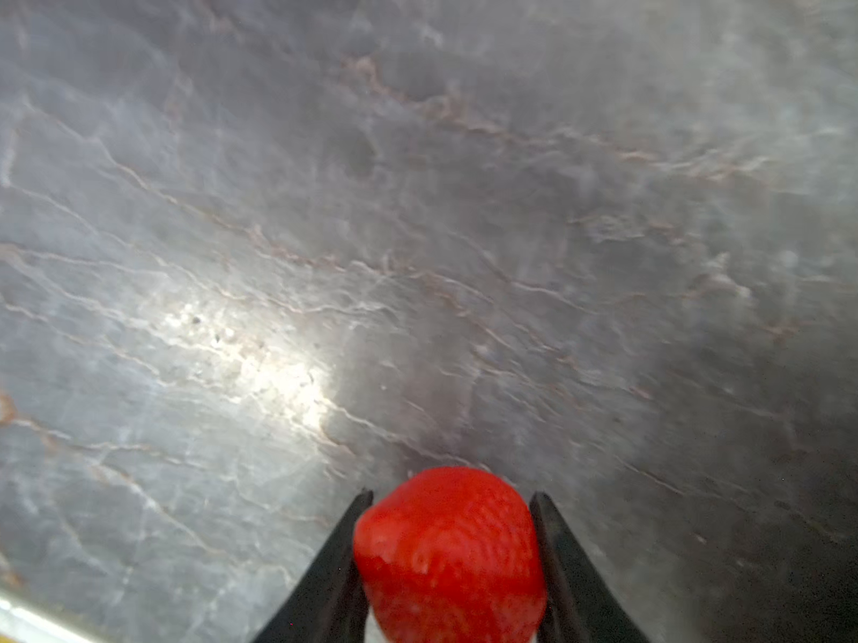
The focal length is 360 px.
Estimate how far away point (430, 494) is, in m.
0.079
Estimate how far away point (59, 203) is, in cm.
9.8
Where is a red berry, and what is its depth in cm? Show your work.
Position in the image: (444, 543)
Opposite edges: (354, 555), (538, 555)
Apparent size = 538 - 354 = 184 px
Physical size ≈ 3.8 cm
Distance = focal length × physical size / apparent size = 360 × 3.8 / 184 = 7.4 cm
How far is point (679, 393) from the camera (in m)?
0.121
